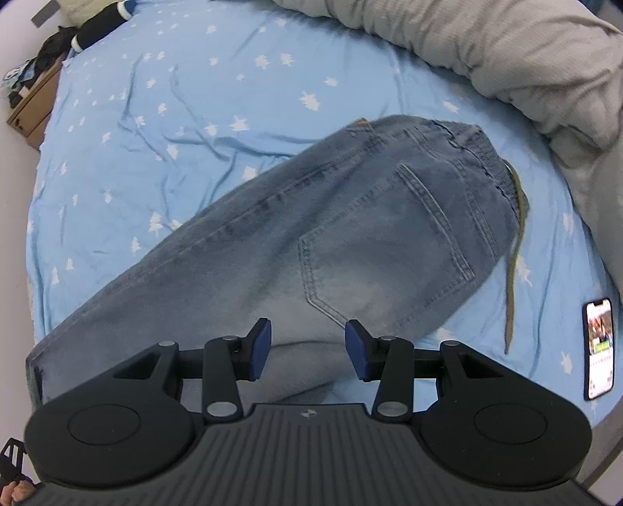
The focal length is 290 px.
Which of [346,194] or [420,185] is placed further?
[346,194]

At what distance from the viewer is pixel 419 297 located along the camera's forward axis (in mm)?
267

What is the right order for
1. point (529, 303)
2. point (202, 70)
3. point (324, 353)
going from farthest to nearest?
1. point (202, 70)
2. point (529, 303)
3. point (324, 353)

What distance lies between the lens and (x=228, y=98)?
1.393 ft

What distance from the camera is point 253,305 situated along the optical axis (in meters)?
0.295

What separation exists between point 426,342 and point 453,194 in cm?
16.2

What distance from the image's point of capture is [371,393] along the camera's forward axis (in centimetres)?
28.7

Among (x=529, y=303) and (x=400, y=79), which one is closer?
(x=529, y=303)

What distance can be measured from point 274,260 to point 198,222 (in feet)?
0.344

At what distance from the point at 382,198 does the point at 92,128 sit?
0.653 m

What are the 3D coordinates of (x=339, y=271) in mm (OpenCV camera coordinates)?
(30, 17, 288)

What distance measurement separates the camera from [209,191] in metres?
0.376

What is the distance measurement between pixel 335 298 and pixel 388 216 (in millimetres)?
97

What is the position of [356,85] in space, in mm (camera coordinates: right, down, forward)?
(72, -266, 395)

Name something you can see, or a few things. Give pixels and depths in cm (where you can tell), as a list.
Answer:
- cardboard box [35, 105]
- light blue star-print bed sheet [156, 117]: 44.2 cm
- grey duvet [526, 58]
- phone [600, 346]

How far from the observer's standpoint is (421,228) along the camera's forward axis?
0.269 meters

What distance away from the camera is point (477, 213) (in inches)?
10.49

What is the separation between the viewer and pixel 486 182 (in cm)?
26.8
